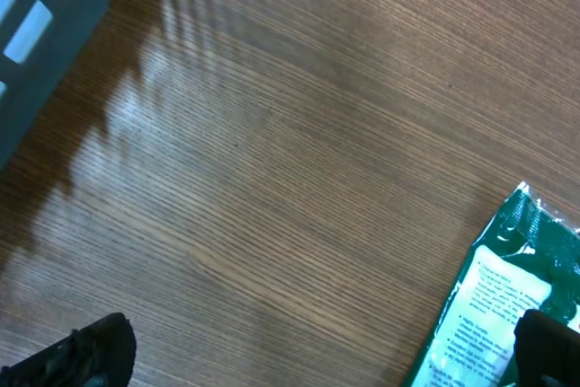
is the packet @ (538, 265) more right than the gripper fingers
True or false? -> True
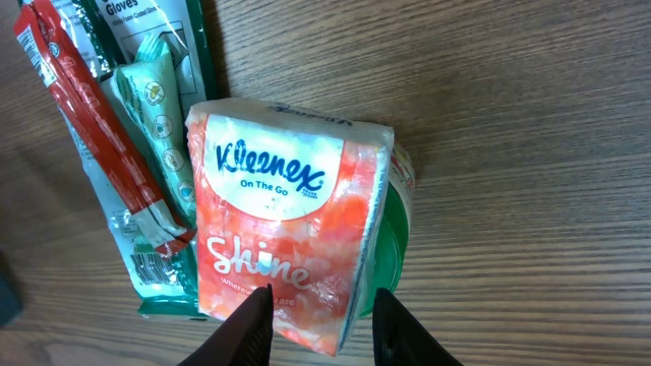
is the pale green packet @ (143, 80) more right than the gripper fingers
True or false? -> False
